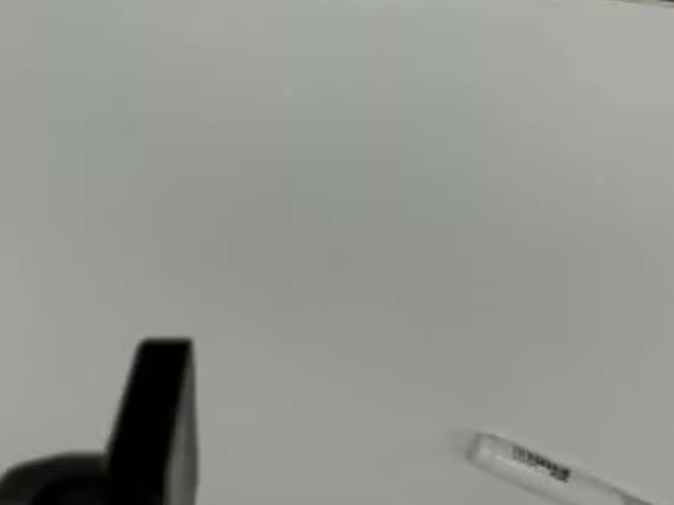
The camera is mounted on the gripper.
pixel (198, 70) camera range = 487 millimetres
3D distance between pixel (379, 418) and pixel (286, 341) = 51 millimetres
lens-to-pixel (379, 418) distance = 508 millimetres
